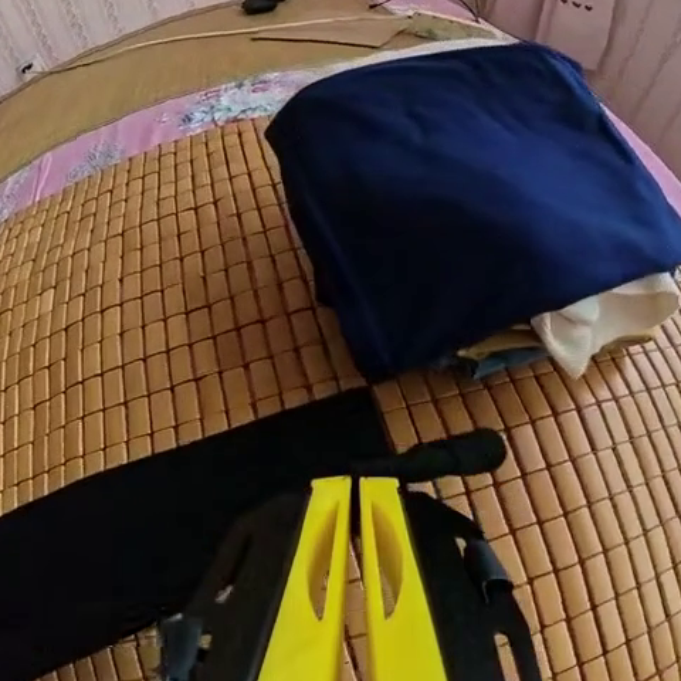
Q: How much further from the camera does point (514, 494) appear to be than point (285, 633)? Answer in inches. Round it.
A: by 7 inches
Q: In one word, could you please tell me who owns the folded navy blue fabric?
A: Unknown
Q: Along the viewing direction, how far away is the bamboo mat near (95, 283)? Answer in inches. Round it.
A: Depth: 15 inches.
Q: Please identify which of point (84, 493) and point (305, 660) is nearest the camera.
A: That's point (305, 660).
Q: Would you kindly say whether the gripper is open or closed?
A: The gripper looks closed, or very nearly so, with its fingertips almost touching.
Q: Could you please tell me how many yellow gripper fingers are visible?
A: There are two yellow gripper fingers visible.
